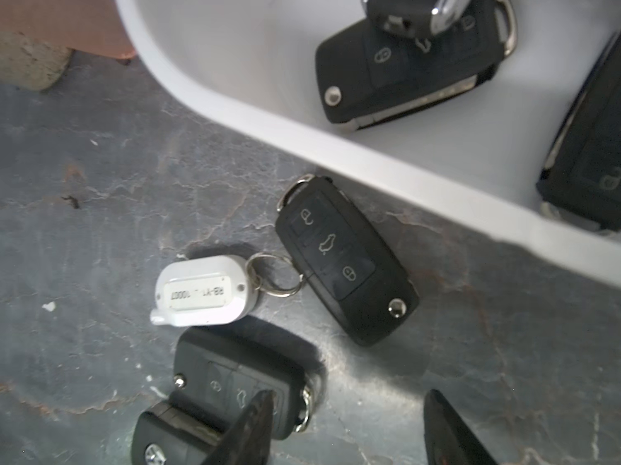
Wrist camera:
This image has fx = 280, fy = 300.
Shifting the black three-button car key seen at (x=385, y=75) which way, right or left in the camera view, would widen the horizontal gap between it and the white tag seen at (x=203, y=292)?
A: right
B: left
A: right
Would a person facing the camera see the white tag seen at (x=203, y=292) to the right of the black three-button car key seen at (x=385, y=75)?
A: yes
B: no
A: yes
